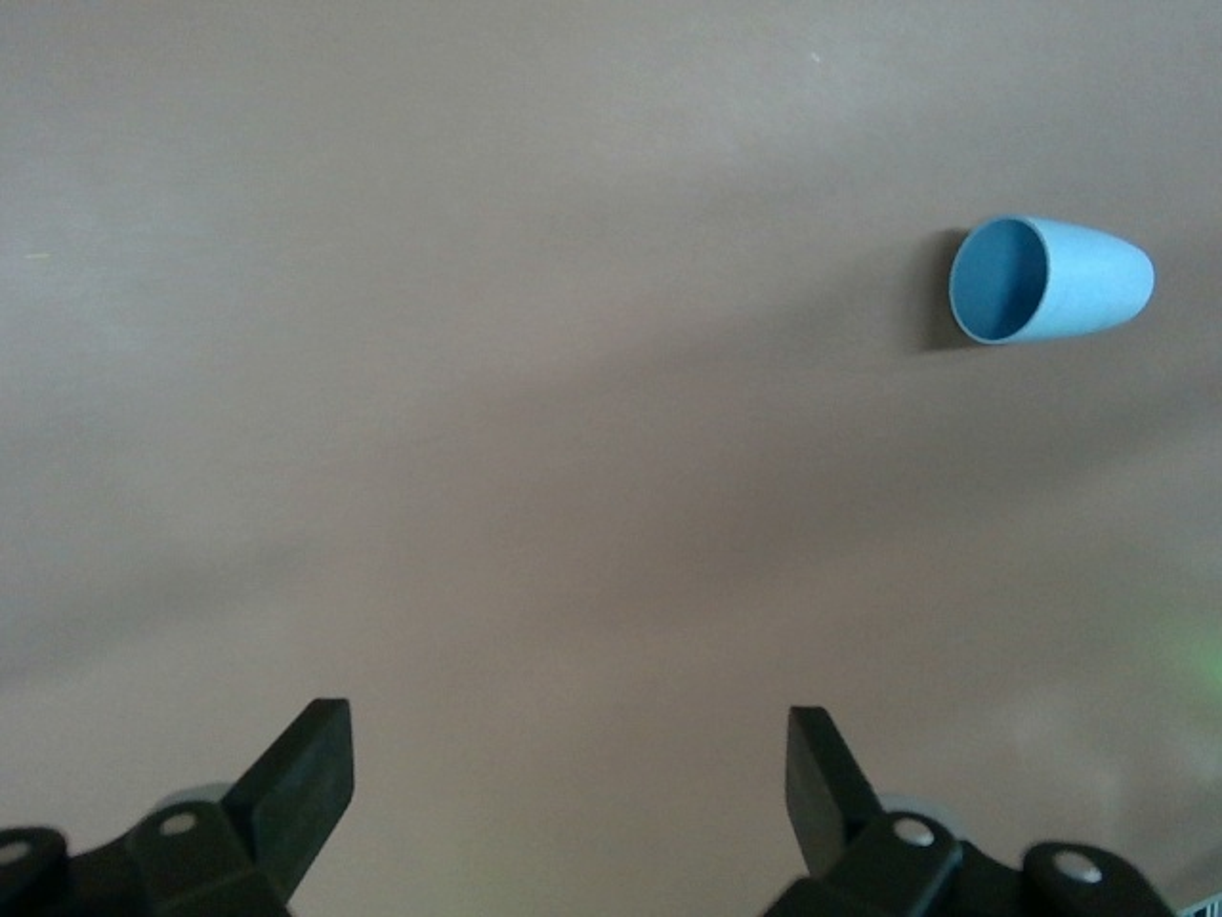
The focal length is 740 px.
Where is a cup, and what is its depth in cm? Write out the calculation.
Location: (1066, 297)
Edges: (949, 279), (1154, 279)
Size in pixels = 1154 - 949 = 205 px
Actual size ~ 12.5 cm
Distance from the camera = focal length * actual size / size in pixels = 740 * 12.5 / 205 = 45.1 cm
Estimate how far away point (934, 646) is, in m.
0.58
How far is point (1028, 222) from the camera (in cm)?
43.8
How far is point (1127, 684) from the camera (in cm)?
64.7
